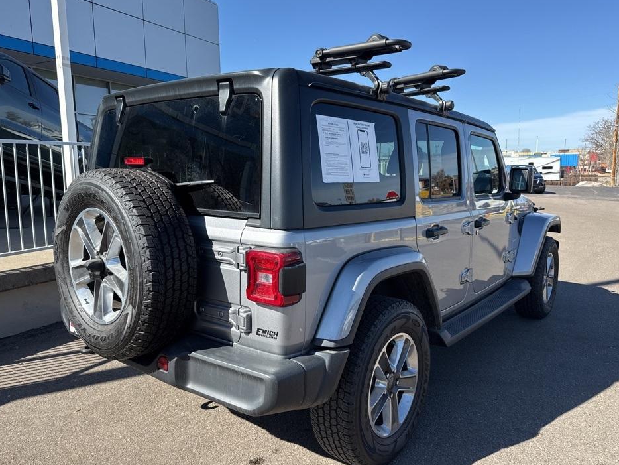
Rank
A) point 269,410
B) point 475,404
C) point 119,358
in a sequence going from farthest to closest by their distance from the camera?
point 475,404, point 119,358, point 269,410

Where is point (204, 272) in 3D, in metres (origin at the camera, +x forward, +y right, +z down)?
(2.55, -0.54, 0.21)

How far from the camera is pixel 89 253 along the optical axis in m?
2.68

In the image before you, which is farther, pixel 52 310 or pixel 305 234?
pixel 52 310

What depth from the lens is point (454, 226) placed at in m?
3.55

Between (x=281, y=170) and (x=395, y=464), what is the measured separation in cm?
176

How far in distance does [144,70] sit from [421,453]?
13318mm

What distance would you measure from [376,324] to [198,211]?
111 cm

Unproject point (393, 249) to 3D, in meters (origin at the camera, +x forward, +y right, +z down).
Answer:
(2.85, 0.49, 0.10)

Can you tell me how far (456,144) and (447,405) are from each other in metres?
1.95

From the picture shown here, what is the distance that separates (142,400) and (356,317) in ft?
6.10

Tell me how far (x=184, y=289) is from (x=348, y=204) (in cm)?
95

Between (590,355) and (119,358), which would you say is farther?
(590,355)

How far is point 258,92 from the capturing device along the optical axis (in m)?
2.39

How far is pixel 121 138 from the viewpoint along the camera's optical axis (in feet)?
10.4

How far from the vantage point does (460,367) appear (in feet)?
13.2

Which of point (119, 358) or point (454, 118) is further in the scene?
point (454, 118)

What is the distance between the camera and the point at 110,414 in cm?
324

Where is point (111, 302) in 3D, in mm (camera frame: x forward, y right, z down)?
(2667, -1071, 376)

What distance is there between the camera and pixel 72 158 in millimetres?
5381

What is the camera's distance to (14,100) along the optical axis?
728 centimetres

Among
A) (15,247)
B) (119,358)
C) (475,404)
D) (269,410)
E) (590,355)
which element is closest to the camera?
(269,410)

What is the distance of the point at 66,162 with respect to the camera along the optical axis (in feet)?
17.7
